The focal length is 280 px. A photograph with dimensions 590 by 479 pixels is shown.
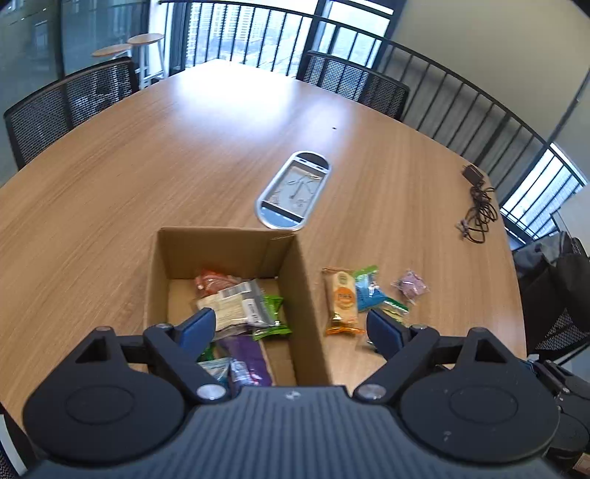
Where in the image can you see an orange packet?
[341,298]

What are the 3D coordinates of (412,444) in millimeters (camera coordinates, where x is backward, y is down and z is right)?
(-41, 40, 24)

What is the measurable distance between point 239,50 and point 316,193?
5.697 feet

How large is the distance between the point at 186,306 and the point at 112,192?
265 millimetres

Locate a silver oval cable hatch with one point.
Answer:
[292,193]

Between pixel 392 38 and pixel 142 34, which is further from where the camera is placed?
pixel 142 34

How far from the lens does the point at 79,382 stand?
0.051 meters

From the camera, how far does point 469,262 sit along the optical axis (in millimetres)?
506

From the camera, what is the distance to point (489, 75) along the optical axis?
1100 millimetres

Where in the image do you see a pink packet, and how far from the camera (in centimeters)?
(410, 287), 39.5 centimeters

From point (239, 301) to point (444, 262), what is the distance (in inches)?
15.99

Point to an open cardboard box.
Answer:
[301,294]

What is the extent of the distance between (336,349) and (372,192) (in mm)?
351

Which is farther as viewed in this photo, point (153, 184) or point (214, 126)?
point (214, 126)

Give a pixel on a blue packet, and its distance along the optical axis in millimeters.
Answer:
(367,291), 369 millimeters

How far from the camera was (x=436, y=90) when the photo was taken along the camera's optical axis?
4.279 ft

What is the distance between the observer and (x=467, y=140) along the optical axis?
1.416 meters

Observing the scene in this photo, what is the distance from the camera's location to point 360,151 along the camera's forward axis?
651mm

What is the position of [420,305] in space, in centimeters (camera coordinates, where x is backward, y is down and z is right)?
(-40.8, 9.5, 21.1)

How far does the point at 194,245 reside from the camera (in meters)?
0.287

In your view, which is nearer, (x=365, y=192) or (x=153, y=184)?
(x=153, y=184)

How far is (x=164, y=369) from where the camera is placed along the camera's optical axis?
2.86 inches
